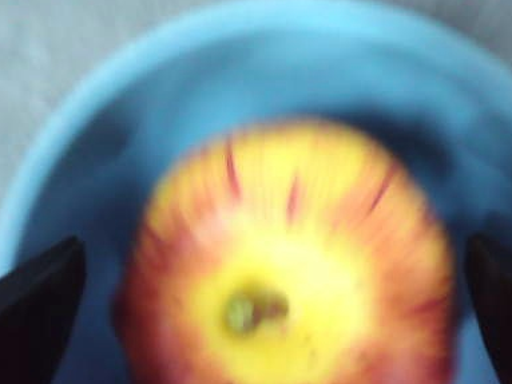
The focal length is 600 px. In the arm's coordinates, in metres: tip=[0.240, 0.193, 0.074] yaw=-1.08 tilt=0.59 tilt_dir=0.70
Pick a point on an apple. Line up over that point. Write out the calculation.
Apple: pixel (284, 303)
Where the gripper would land: (280, 255)
Error right in the picture ~ 0.002 m
Error up in the picture ~ -0.008 m
Picture right, in the arm's axes = (cos(yaw), sin(yaw)) = (cos(-1.08), sin(-1.08)) = (0.471, -0.882)
Picture up, in the arm's axes = (-sin(yaw), cos(yaw)) = (0.882, 0.471)
Move = error right * picture right + error up * picture up = 0.002 * (0.471, -0.882) + (-0.008) * (0.882, 0.471) = (-0.006, -0.006) m
Target = tip + move = (0.240, 0.193) + (-0.006, -0.006) = (0.234, 0.187) m
Distance to move = sqrt((-0.006)**2 + (-0.006)**2) = 0.008 m
Lined up before moving (within 0.02 m)? 0.008 < 0.02, so yes
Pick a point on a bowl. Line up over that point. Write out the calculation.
Bowl: pixel (500, 169)
Where the gripper would land: (280, 255)
Error right in the picture ~ 0.046 m
Error up in the picture ~ 0.018 m
Picture right, in the arm's axes = (cos(yaw), sin(yaw)) = (cos(-1.08), sin(-1.08)) = (0.471, -0.882)
Picture up, in the arm's axes = (-sin(yaw), cos(yaw)) = (0.882, 0.471)
Move = error right * picture right + error up * picture up = 0.046 * (0.471, -0.882) + 0.018 * (0.882, 0.471) = (0.038, -0.032) m
Target = tip + move = (0.240, 0.193) + (0.038, -0.032) = (0.278, 0.161) m
Distance to move = sqrt(0.038**2 + (-0.032)**2) = 0.050 m
Lined up before moving (within 0.02 m)? 0.050 >= 0.02, so no
